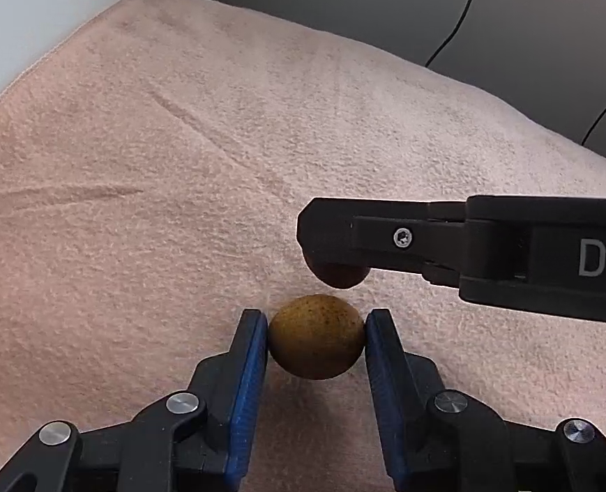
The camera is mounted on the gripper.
What's the camera's distance to the surface at <604, 163>? 31.6 cm
Order the surface at <391, 276> and the surface at <93, 360> by distance to the camera: which is closest? The surface at <93, 360>
Looking at this photo, what's the depth of the surface at <369, 327>? 11.6 cm
